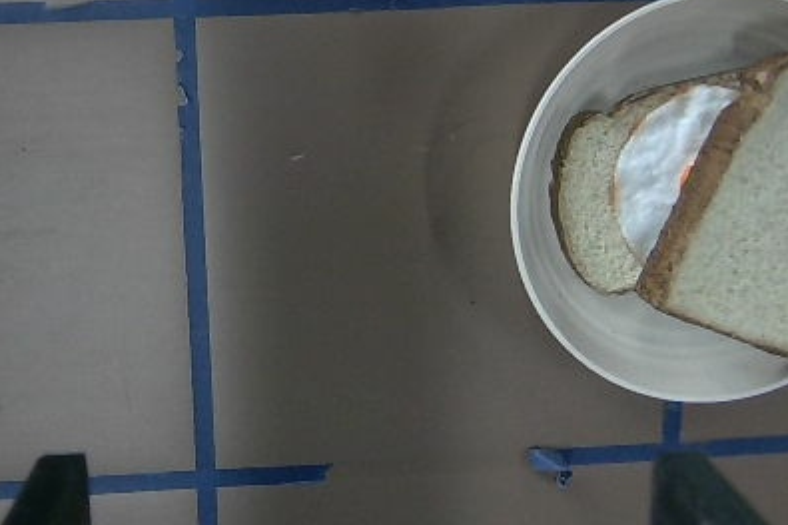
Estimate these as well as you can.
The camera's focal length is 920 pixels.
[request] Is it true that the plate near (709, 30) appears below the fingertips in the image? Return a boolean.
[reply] False.
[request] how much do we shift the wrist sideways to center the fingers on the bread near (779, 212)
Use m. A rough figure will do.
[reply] Should be 0.21 m to the right.
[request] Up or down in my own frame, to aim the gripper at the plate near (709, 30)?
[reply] Go up.
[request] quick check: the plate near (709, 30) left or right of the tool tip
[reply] Confirmed: right.
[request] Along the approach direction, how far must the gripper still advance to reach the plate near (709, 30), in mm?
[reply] Around 291 mm forward.
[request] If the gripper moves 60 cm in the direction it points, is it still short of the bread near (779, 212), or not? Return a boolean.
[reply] False
